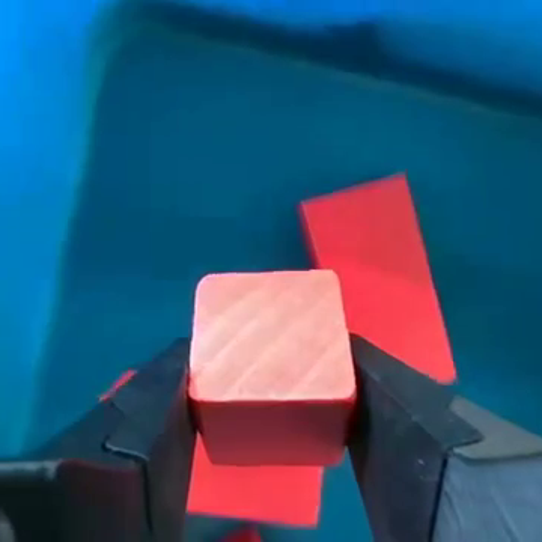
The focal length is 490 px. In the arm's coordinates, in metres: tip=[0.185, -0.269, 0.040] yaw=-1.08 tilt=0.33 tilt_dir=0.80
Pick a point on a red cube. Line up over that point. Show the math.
Red cube: at (271, 362)
Going straight down, the gripper lands at: (269, 355)
Gap right in the image ≈ 0.000 m
Gap up in the image ≈ 0.004 m
Image right, in the arm's axes = (cos(yaw), sin(yaw)) = (cos(-1.08), sin(-1.08)) = (0.471, -0.882)
Image up, in the arm's axes = (-sin(yaw), cos(yaw)) = (0.882, 0.471)
Move = gap right × image right + gap up × image up = 0.000 × (0.471, -0.882) + 0.004 × (0.882, 0.471) = (0.004, 0.002) m
Goal = tip + move = (0.185, -0.269) + (0.004, 0.002) = (0.189, -0.267) m
Length of the move = √(0.004² + 0.002²) = 0.004 m
Lined up before moving (within 0.02 m)? 0.004 < 0.02, so yes
